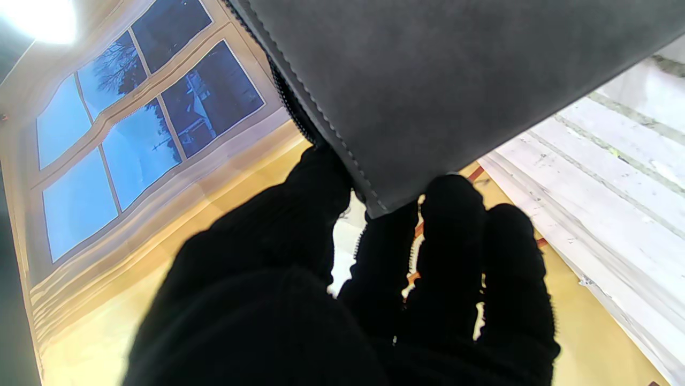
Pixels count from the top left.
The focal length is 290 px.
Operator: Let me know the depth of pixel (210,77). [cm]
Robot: About 68.3 centimeters.
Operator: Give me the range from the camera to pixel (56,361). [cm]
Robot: Approximately 60.6 centimeters.
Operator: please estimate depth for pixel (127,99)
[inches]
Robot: 29.0 inches or so.
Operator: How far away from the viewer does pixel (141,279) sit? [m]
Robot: The depth is 0.594 meters.
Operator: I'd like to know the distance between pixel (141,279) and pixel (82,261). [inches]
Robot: It's about 7.3 inches.
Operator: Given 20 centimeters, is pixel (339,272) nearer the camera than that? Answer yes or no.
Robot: no
